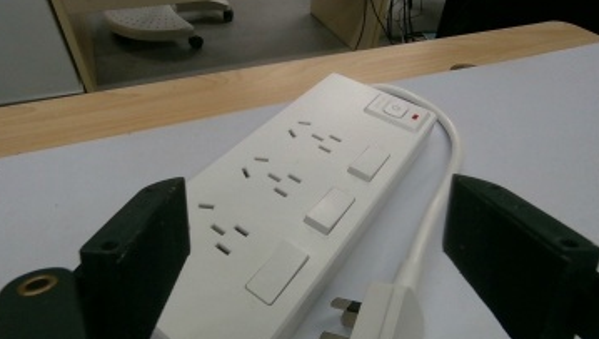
Q: nearer the camera? the plug at pixel [376, 331] or the strip at pixel [292, 206]
A: plug
Q: nearer the camera? the point at [9, 35] or the point at [296, 34]
A: point at [9, 35]
Q: nearer the camera? the point at [324, 316] or the point at [124, 107]
A: point at [324, 316]
